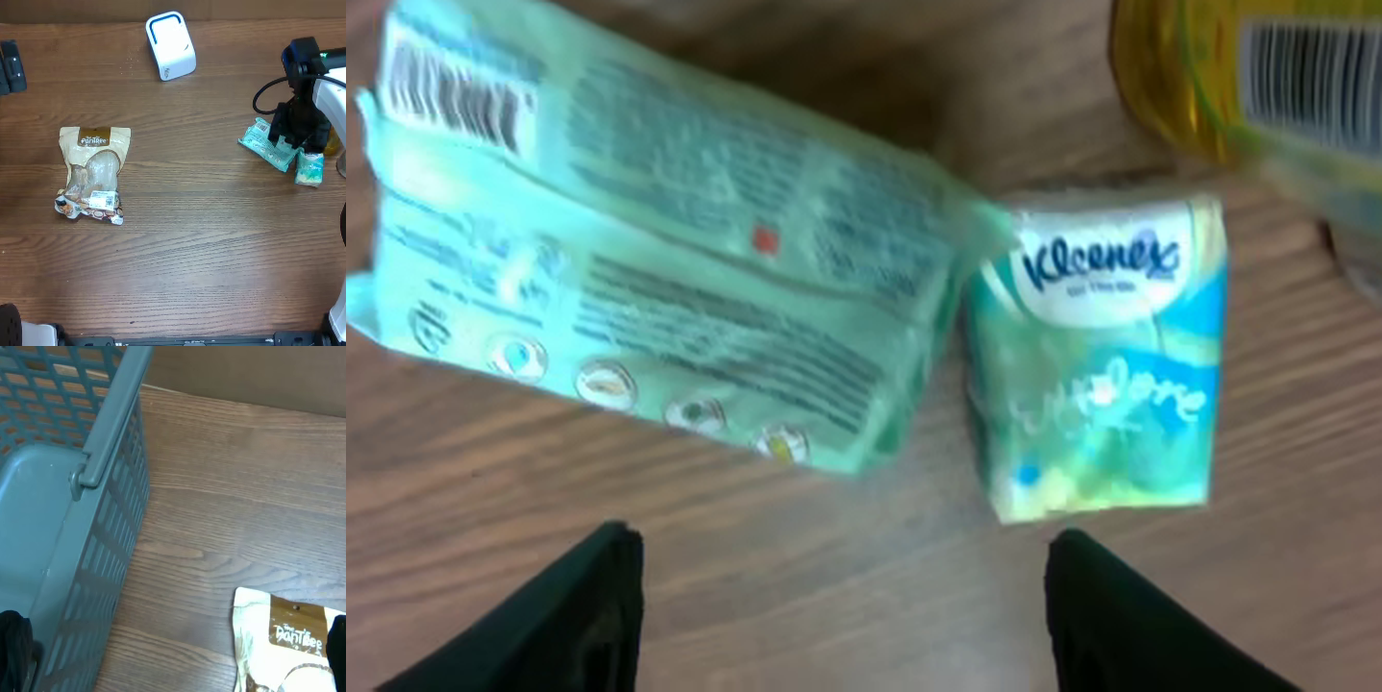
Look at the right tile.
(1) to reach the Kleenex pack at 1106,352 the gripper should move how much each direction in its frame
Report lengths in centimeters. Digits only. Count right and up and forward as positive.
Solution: (+4.9, +0.9, +4.8)
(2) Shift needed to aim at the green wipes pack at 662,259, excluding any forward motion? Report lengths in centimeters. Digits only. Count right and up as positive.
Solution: (-3.8, +2.9)
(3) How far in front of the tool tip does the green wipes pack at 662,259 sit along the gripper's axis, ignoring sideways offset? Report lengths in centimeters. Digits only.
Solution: 4.7
